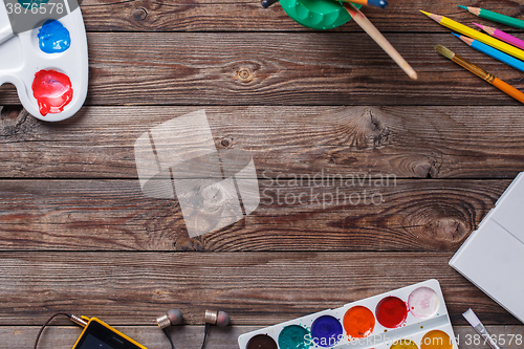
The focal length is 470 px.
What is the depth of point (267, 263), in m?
0.404
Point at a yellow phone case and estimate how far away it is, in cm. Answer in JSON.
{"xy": [109, 328], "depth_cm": 39.0}
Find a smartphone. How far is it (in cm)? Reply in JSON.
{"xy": [104, 337], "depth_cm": 38.7}
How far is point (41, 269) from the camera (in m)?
0.403
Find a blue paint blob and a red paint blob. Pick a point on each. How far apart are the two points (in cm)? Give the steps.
Blue paint blob: at (53, 37), depth ≈ 39.6 cm
Red paint blob: at (51, 91), depth ≈ 39.9 cm
Offset across the image ≈ 4.6 cm
Depth offset = 39.9 - 39.6 = 0.3 cm
Straight-line distance = √(offset across the image² + depth offset²) = √(4.6² + 0.3²) = 4.6 cm
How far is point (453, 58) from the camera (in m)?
0.396
